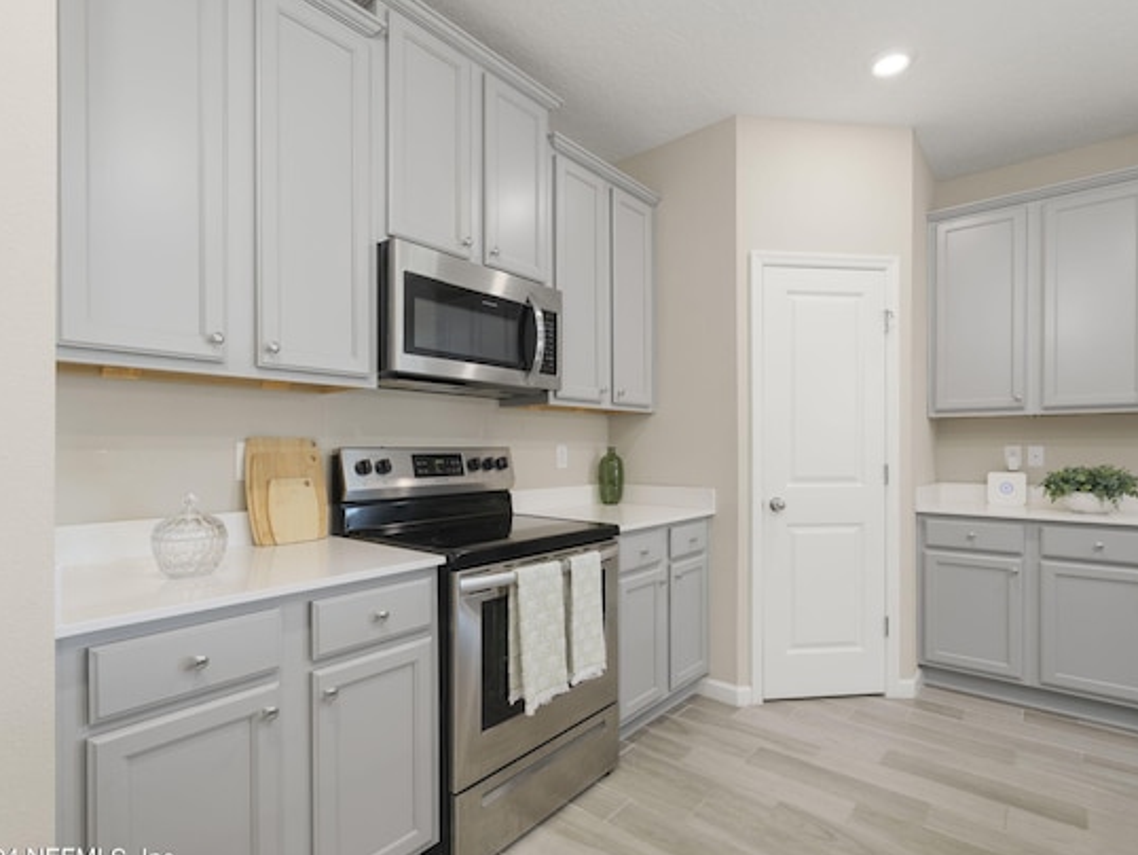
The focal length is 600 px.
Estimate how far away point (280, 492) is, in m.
1.890
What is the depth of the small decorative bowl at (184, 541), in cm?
139.0
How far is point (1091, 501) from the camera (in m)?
2.887
